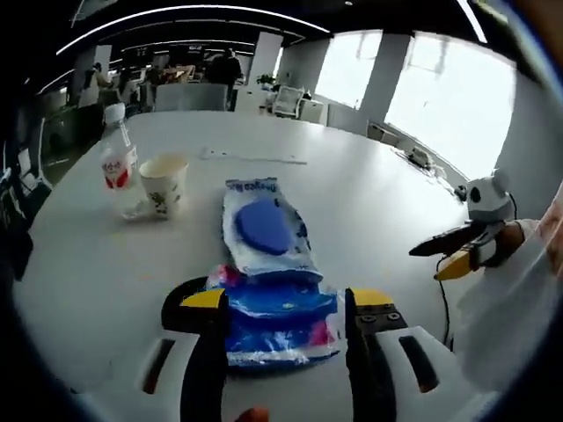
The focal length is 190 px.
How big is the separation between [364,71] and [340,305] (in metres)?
3.670

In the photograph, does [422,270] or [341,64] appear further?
[341,64]

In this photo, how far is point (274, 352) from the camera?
0.410 feet

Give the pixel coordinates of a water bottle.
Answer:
[117, 158]

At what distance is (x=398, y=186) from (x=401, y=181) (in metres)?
0.091

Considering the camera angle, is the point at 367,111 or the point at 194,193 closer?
the point at 194,193

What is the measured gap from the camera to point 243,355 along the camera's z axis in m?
0.110

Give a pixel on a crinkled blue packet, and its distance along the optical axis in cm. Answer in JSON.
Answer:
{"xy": [280, 324], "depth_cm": 14.4}

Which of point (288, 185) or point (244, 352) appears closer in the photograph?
point (244, 352)

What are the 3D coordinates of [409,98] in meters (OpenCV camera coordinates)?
(1.725, -1.565, 1.843)

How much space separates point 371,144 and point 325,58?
3840mm

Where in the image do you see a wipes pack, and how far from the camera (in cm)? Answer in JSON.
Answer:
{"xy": [266, 229], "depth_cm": 26.7}

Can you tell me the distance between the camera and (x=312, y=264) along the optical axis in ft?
0.784

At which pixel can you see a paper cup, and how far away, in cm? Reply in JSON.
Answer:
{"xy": [164, 183], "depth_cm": 20.1}

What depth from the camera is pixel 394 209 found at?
0.460 meters

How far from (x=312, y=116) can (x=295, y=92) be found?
1.846 ft

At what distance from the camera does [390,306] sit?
0.079 m

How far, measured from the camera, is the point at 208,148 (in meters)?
0.460

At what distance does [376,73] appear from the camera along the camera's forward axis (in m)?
2.181

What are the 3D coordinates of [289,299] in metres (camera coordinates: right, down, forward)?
(0.003, 0.099, 0.188)

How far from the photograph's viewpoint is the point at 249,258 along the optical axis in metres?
0.215

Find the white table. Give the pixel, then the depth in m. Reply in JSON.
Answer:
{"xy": [369, 207], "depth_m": 0.426}
